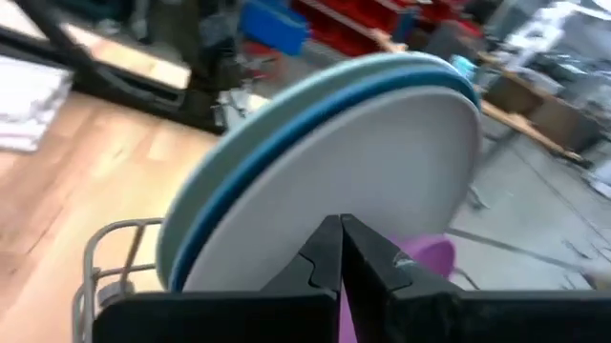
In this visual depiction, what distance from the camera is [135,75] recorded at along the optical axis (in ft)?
1.501

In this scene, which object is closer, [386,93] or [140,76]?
[386,93]

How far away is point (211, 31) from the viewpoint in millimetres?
388

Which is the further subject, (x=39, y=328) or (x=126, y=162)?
(x=126, y=162)

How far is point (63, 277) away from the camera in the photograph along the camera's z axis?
0.832 ft

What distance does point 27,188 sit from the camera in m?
0.290

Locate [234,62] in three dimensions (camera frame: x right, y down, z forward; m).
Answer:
(-0.103, -0.159, 0.441)

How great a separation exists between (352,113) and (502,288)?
8.309 ft

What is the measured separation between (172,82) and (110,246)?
0.314m

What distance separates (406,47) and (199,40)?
2212mm

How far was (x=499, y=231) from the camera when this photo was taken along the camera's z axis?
104.62 inches

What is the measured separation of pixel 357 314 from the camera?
0.253 feet

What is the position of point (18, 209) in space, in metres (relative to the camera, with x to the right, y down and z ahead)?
(-0.260, 0.033, 0.275)

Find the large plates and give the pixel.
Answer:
[383, 181]

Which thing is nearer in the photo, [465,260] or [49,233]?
[49,233]

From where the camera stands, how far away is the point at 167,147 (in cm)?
41.1

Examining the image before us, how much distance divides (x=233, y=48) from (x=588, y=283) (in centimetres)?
374.1

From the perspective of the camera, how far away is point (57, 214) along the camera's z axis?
0.286 m
